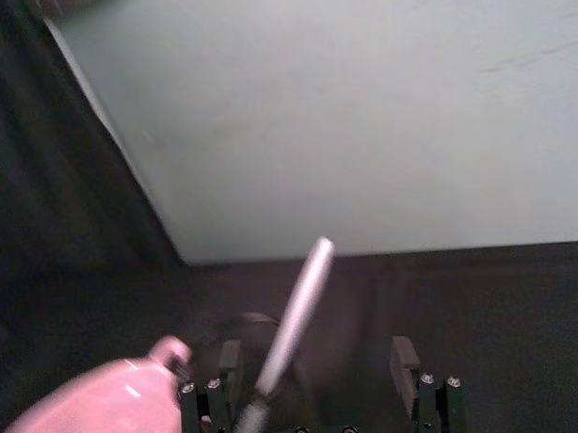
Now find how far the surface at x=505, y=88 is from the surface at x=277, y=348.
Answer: 589 millimeters
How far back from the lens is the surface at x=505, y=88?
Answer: 602 millimeters
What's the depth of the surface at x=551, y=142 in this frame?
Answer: 621 millimeters
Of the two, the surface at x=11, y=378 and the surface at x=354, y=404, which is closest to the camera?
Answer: the surface at x=354, y=404
